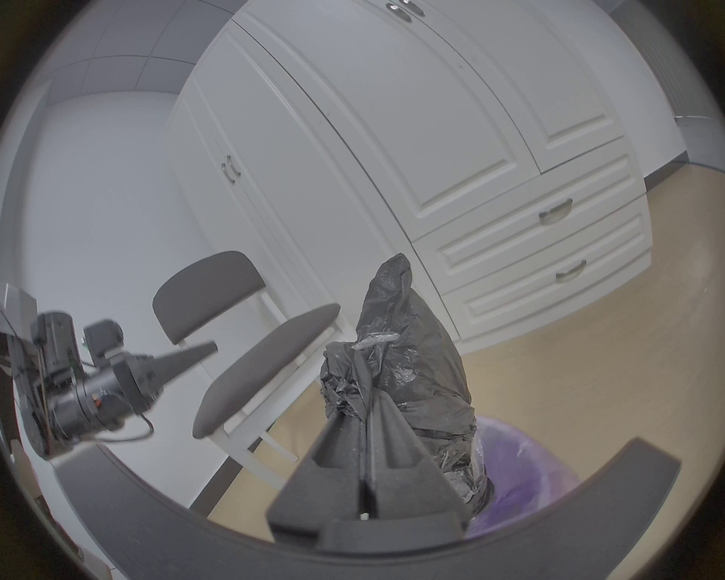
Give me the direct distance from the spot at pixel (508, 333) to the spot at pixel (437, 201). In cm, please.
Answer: Approximately 48.0 cm.
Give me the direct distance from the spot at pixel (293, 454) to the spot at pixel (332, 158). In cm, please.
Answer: Approximately 106.1 cm.
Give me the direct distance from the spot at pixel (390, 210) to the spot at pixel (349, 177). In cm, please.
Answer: Approximately 14.9 cm.
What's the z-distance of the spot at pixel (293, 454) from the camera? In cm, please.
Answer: Close to 62.6 cm.
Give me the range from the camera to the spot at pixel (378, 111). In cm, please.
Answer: I'd say 39.6 cm.
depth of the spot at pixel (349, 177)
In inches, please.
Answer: About 19.7 in from the camera.
